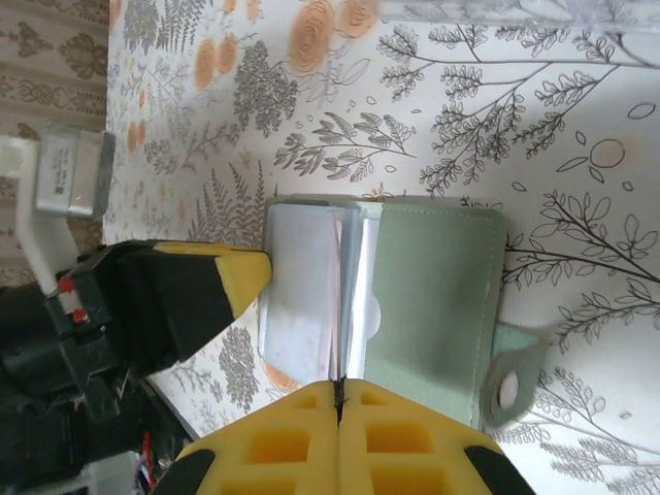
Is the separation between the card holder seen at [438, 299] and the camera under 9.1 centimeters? no
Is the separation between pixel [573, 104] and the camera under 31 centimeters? yes
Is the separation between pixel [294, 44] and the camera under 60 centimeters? yes
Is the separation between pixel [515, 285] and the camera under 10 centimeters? no
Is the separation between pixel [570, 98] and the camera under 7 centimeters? no
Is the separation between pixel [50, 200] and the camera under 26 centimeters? yes
